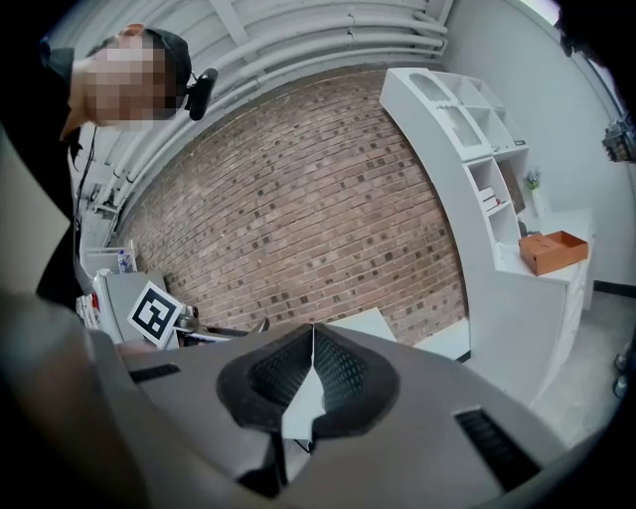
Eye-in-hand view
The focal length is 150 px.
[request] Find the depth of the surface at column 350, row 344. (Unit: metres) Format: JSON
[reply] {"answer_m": 0.076}
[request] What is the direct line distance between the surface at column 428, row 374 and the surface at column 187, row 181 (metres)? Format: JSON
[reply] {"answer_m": 1.632}
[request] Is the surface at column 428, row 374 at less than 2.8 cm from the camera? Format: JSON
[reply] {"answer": false}
